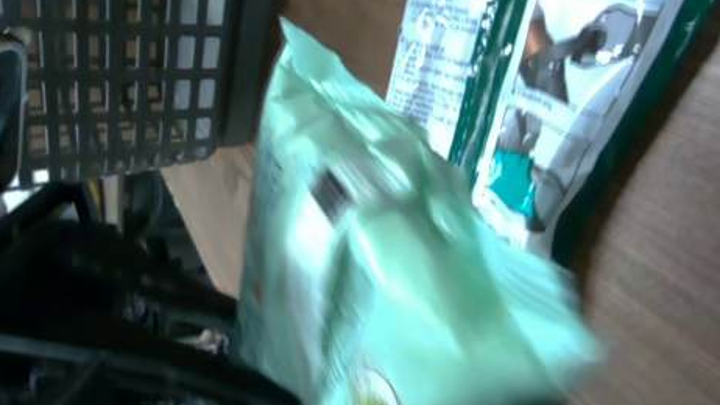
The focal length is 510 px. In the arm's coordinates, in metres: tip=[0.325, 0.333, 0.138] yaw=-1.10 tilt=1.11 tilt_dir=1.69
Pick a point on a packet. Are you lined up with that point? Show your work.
Packet: at (477, 359)
Spot straight below the gripper: (693, 280)
Error right in the image ≈ 0.030 m, ignoring height (the point only appears left of the landing spot because of the viewpoint)
Error up in the image ≈ 0.014 m, ignoring height (the point only appears below the landing spot because of the viewpoint)
Image right, in the arm's axes = (cos(yaw), sin(yaw)) = (cos(-1.10), sin(-1.10)) = (0.454, -0.891)
Image up, in the arm's axes = (-sin(yaw), cos(yaw)) = (0.891, 0.454)
Move = error right * image right + error up * image up = 0.030 * (0.454, -0.891) + 0.014 * (0.891, 0.454) = (0.026, -0.020) m
Target = tip + move = (0.325, 0.333) + (0.026, -0.020) = (0.351, 0.313) m
Length of the move = sqrt(0.026^2 + (-0.020)^2) = 0.033 m
Lined up (within 0.02 m)? 0.033 >= 0.02, so no
